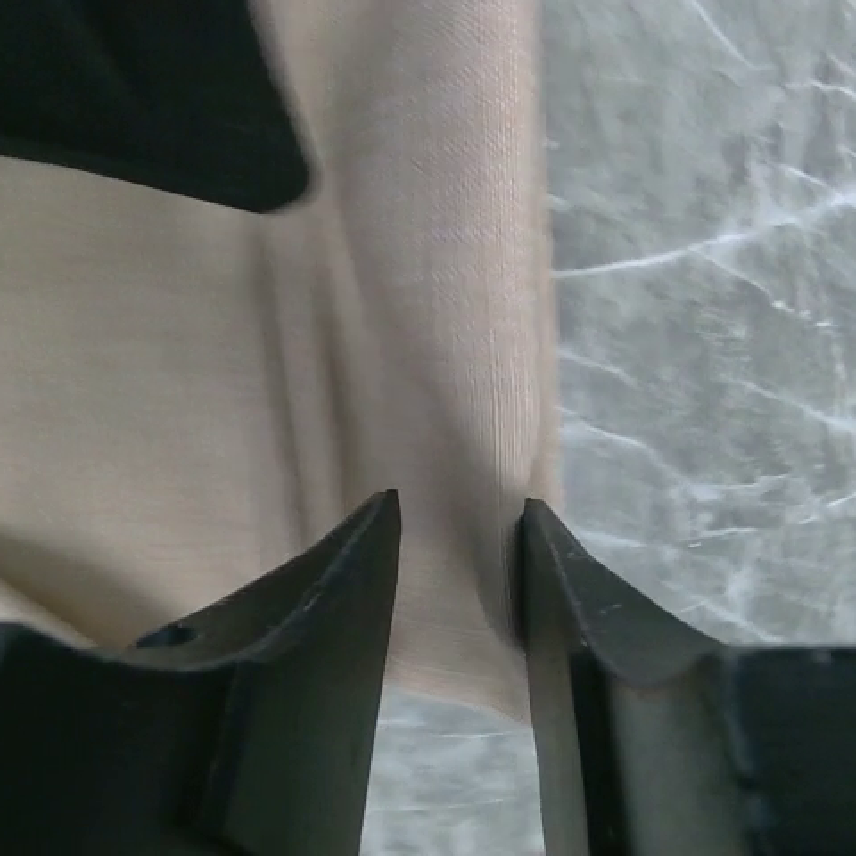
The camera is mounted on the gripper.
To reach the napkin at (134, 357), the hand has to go left.
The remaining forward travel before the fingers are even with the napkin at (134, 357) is 28 millimetres.
